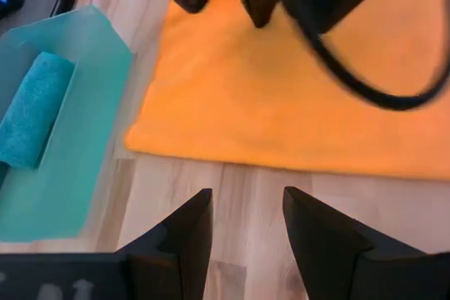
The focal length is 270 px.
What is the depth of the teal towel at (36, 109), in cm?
34.0
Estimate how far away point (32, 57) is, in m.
0.374
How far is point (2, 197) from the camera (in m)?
0.350
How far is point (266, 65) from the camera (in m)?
0.256
